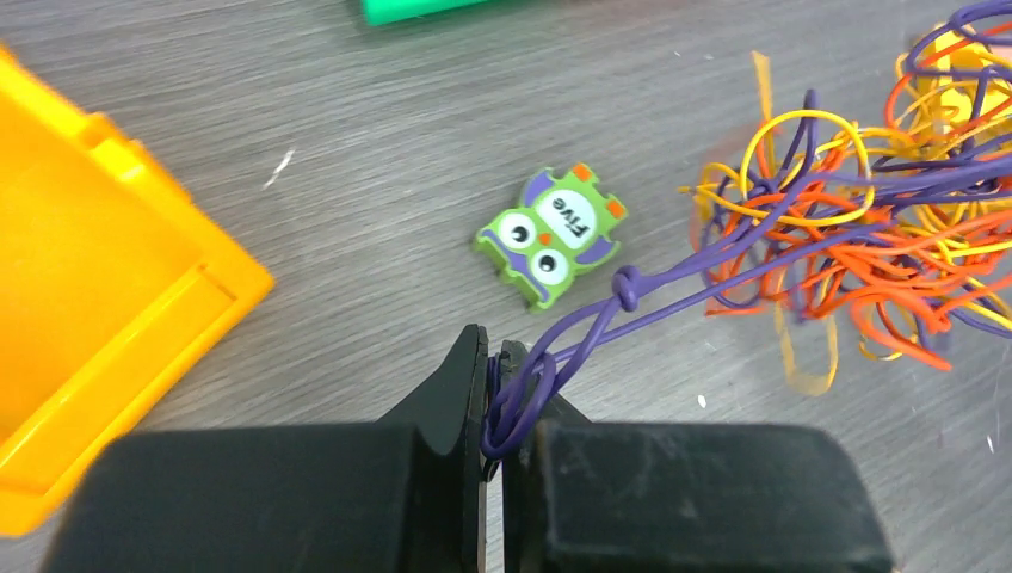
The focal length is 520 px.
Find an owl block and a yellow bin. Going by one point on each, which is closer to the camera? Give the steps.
Owl block: pixel (545, 241), depth ≈ 24.7 cm
Yellow bin: pixel (131, 283), depth ≈ 22.1 cm
Comparison: 22.1 < 24.7
Closer to the camera: yellow bin
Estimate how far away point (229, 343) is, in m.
0.226
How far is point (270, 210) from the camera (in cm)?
24.1
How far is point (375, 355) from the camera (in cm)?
23.8
